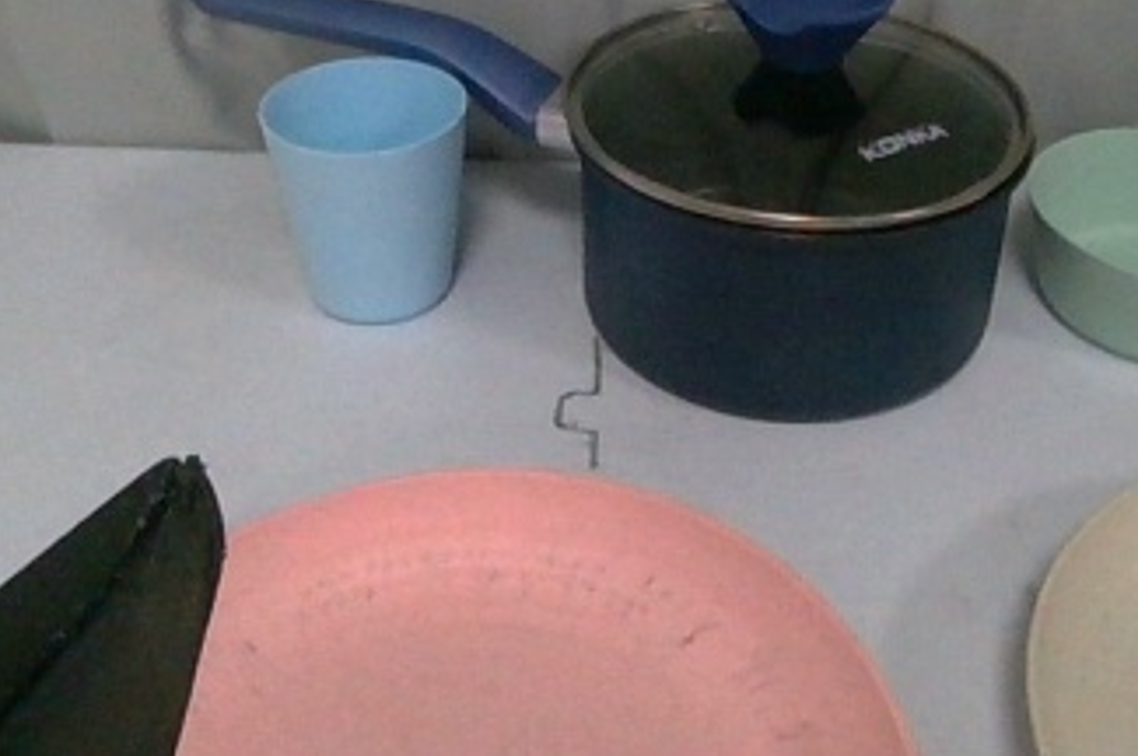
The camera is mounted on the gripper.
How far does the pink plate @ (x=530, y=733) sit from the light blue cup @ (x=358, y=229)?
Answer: The distance is about 202 millimetres.
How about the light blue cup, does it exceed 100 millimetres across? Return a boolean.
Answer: False
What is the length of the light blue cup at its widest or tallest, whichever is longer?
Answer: Roughly 103 millimetres.
